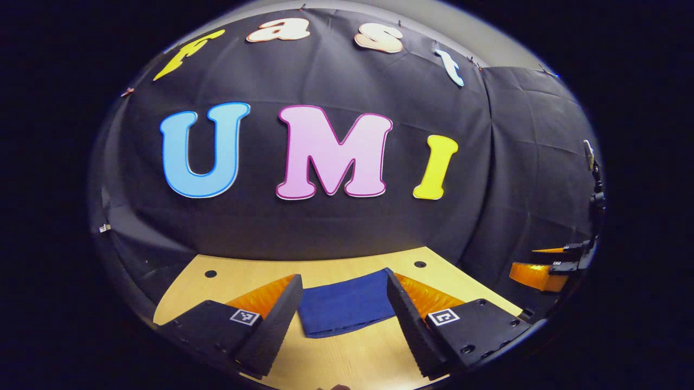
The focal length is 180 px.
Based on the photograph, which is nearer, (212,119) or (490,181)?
(212,119)

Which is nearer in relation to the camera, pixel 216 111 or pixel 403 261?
pixel 216 111

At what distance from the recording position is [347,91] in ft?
1.429

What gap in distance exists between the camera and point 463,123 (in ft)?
1.970

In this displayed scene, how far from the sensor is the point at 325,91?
418 mm

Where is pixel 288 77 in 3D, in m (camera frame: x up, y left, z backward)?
(0.397, 0.166, -0.365)

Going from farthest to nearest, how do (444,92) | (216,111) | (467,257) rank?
(467,257) → (444,92) → (216,111)

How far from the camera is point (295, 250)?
0.600m

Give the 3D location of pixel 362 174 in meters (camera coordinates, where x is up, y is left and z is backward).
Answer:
(0.086, -0.054, -0.552)

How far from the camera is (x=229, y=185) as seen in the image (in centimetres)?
43.6

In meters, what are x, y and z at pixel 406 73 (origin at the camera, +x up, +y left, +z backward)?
(0.519, -0.220, -0.449)

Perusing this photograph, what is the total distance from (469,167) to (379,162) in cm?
52.3

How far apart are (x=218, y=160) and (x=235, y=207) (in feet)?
0.589

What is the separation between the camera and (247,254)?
0.555m

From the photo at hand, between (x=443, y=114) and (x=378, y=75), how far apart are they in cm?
32.5

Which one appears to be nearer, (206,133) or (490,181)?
(206,133)

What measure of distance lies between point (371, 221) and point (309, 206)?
9.59 inches

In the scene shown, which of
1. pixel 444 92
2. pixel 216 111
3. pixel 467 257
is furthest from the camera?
pixel 467 257

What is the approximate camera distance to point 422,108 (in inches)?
20.60

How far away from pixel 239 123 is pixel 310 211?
386 mm

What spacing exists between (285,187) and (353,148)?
246 millimetres

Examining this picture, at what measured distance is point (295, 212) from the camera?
545 millimetres

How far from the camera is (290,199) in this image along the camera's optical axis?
1.696 ft
